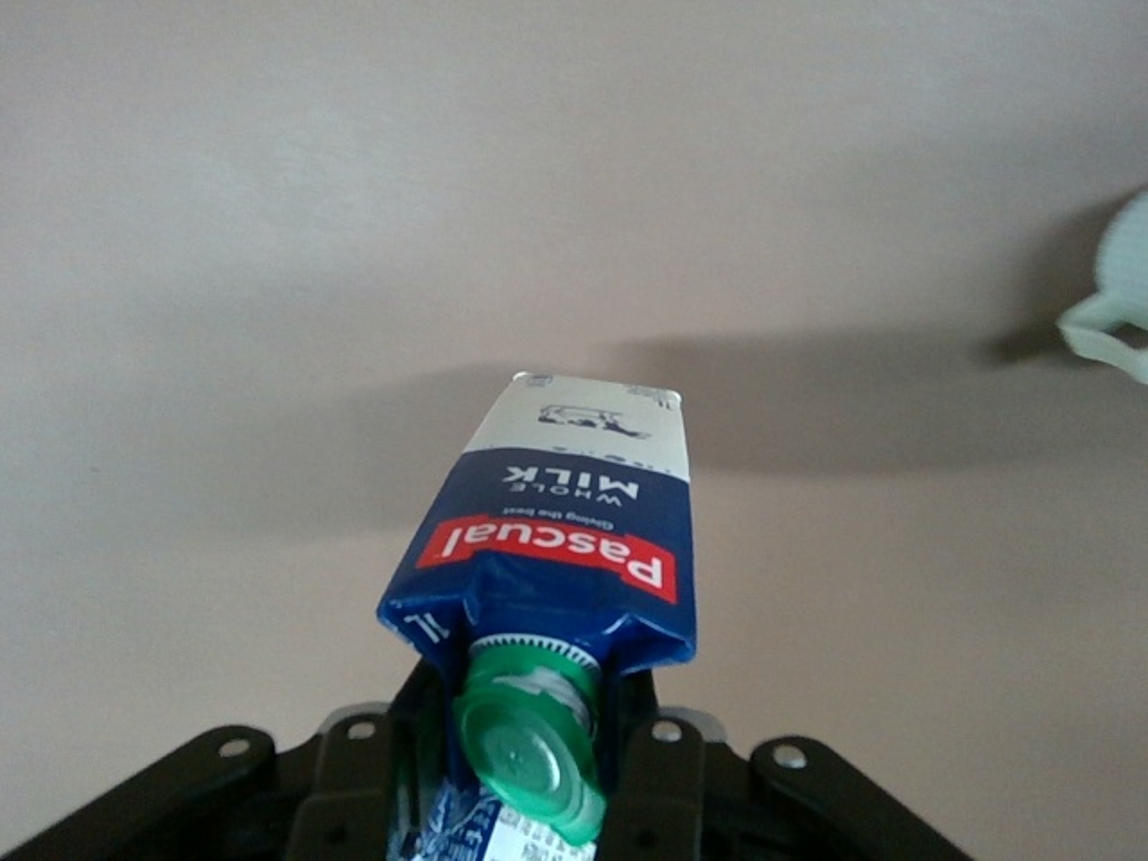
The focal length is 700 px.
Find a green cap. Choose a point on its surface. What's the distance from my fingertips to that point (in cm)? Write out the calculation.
Where the fingertips would meet: pixel (536, 701), depth ≈ 16.4 cm
Green cap: pixel (524, 709), depth ≈ 12.3 cm
Forward = object depth − fingertip depth = 12.3 − 16.4 = -4.1 cm
Right of the fingertips ≈ 0.1 cm
Down from the fingertips ≈ -1.4 cm
Total distance = √(forward² + right² + down²) = √((-4.1)² + 0.1² + (-1.4)²) = 4.3 cm
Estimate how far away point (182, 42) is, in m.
0.358
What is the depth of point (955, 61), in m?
0.324
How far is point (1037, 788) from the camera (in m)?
0.471
